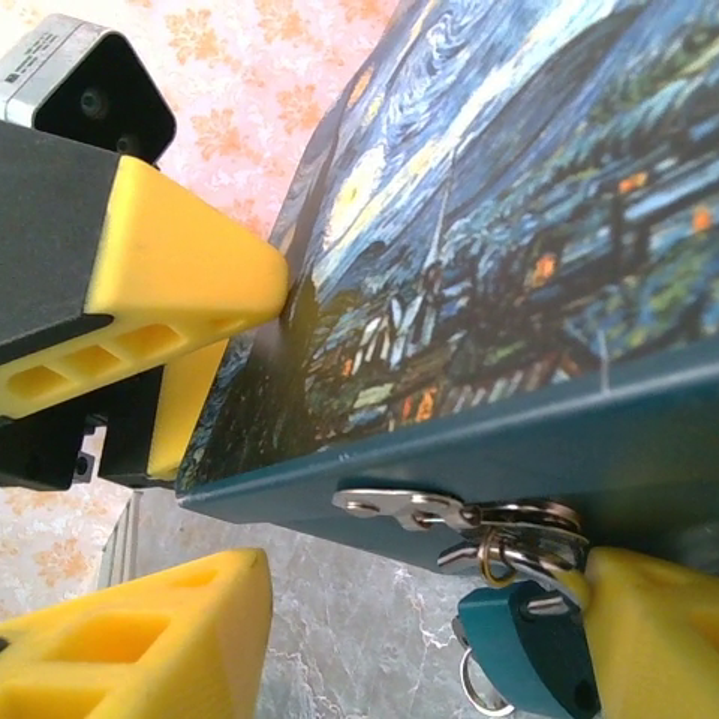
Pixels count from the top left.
- sideways + vertical offset from gripper axis to the latch near (405,510)
(in inches)
- 0.1 inches to the left, 0.9 inches up
- The padlock near (517,659), left of the hand or right of it?
- right
- what is distance of the latch near (405,510) to the camera
(in inches)
- 2.9 inches
